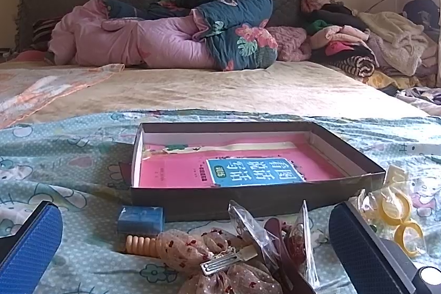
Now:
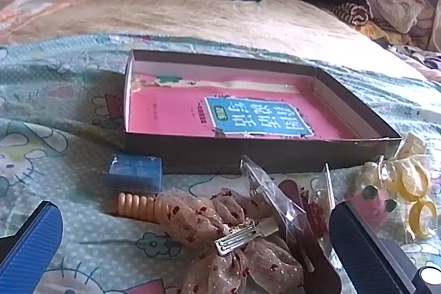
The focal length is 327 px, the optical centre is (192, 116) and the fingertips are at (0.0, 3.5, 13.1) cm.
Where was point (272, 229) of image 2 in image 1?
[251, 255]
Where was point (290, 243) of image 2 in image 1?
[271, 268]
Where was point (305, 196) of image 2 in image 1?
[287, 230]
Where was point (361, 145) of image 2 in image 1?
[345, 183]
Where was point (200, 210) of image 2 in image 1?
[190, 242]
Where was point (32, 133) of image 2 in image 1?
[56, 193]
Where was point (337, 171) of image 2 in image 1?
[323, 209]
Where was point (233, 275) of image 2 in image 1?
[217, 291]
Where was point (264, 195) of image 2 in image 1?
[245, 229]
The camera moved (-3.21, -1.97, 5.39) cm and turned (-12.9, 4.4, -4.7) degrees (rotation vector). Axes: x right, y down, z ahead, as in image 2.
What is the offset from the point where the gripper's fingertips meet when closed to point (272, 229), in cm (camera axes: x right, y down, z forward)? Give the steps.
Same point in image 1: (251, 255)
Lens distortion: noticeable, but triangulation still works here
With the camera's turn undone = (251, 255) rotated by (12.9, -4.4, 4.7) degrees = (214, 177)
Parallax in x = 214 - 272 = -58 px
Pixels from centre = 214 - 192 = 22 px
Depth = (focal length × move right - pixels from centre × move ahead) / parallax = (327 × (-3.21) - 22 × 5.39) / (-58) = (-1049.67 - 118.58) / (-58) = -1168.25 / (-58) = 20.1 cm
Right of the camera ≈ 5.2 cm
Down from the camera ≈ 7.5 cm
Offset = (right, down, depth) - fingertips = (5.2, 7.5, 20.1) - (0.0, 3.5, 13.1) = (5.2, 4.0, 7.0) cm
Between the fingers? no
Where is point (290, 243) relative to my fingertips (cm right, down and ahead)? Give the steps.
Same point in image 1: (271, 268)
Lens distortion: noticeable, but triangulation still works here
With the camera's turn undone = (271, 268) rotated by (12.9, -4.4, 4.7) degrees = (231, 189)
Parallax in x = 231 - 290 = -59 px
Pixels from centre = 231 - 192 = 39 px
Depth = (focal length × move right - pixels from centre × move ahead) / parallax = (327 × (-3.21) - 39 × 5.39) / (-59) = (-1049.67 - 210.21) / (-59) = -1259.88 / (-59) = 21.4 cm
Right of the camera ≈ 7.0 cm
Down from the camera ≈ 9.1 cm
Offset = (right, down, depth) - fingertips = (7.0, 9.1, 21.4) - (0.0, 3.5, 13.1) = (7.0, 5.6, 8.3) cm
Between the fingers? no
